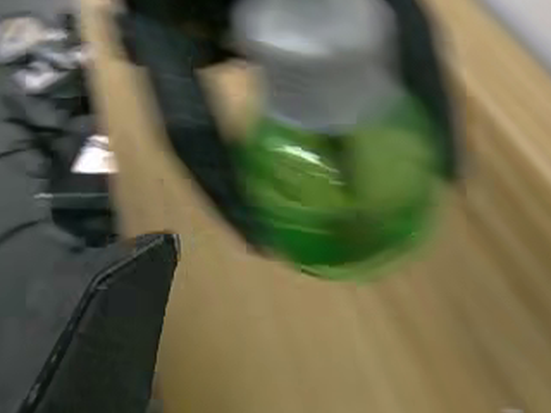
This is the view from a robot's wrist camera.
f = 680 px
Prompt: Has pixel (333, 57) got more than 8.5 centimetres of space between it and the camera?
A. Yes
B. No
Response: A

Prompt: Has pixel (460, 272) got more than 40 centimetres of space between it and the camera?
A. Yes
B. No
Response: B

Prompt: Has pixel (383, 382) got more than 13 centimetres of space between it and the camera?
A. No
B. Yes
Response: B

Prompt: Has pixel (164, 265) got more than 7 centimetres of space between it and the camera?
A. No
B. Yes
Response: B

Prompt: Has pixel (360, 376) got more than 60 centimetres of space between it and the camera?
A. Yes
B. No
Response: B

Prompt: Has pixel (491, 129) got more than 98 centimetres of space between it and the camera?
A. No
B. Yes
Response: A

